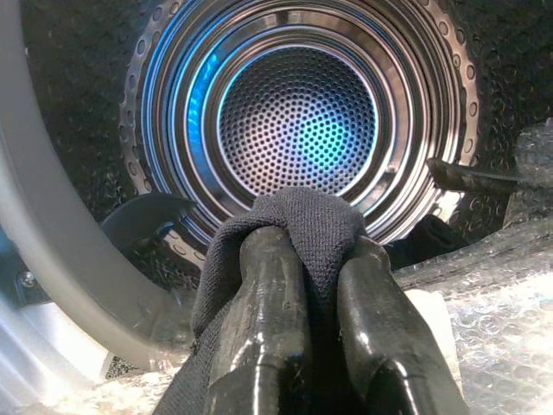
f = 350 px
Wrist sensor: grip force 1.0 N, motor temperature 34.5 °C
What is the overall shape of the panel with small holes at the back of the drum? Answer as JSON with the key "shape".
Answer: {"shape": "circle"}
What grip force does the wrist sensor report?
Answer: The wrist sensor reports a grip force of 1.0 N.
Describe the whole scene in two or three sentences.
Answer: A gripper with two dark, shiny fingers is holding a dark grey knit fabric item in front of the open drum of a laundry machine. The back of the drum has shiny metal rings around a panel full of small holes, with a blue glow on it. Clear bubble wrap can be seen on the right.
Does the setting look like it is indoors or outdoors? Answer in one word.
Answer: Indoors
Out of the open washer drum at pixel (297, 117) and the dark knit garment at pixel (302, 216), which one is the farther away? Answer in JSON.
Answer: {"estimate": "open washer drum"}
